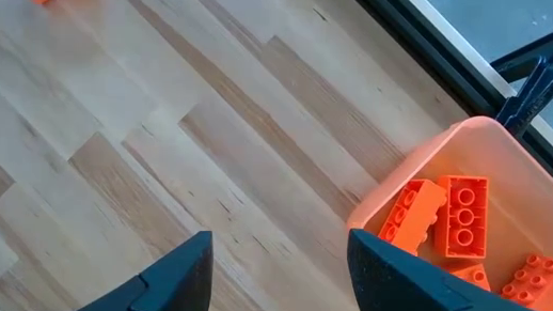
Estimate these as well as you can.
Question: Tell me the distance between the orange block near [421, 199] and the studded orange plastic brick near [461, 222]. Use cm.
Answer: about 4.4 cm

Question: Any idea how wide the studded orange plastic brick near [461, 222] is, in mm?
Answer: about 36 mm

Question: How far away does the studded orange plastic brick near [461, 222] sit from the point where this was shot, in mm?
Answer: about 277 mm

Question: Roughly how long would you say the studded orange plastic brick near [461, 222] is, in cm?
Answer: about 6.5 cm

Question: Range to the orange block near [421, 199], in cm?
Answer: about 26.6 cm

